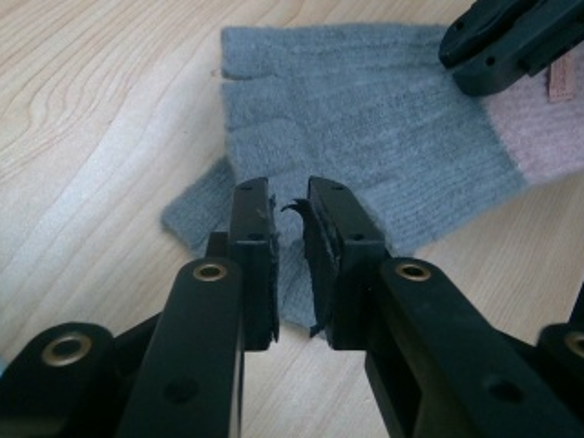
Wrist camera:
1. How far is point (134, 250) from where the picture was taken?
A: 73.2 centimeters
B: 35.6 centimeters
C: 17.3 centimeters
C
2. What is the depth value of point (106, 303)?
A: 31.5 centimeters
B: 61.2 centimeters
C: 16.2 centimeters
C
3. Now determine: point (271, 415) or point (566, 216), which is farther from the camera?
A: point (271, 415)
B: point (566, 216)
B
4. what depth is point (4, 55) at
A: 33.6 centimeters
B: 18.5 centimeters
B
5. How far from the camera would you say point (196, 170) is?
A: 19.4 centimeters
B: 30.6 centimeters
C: 12.2 centimeters
D: 48.3 centimeters
A
6. Range to point (108, 199)?
A: 17.7 centimeters
B: 8.5 centimeters
A
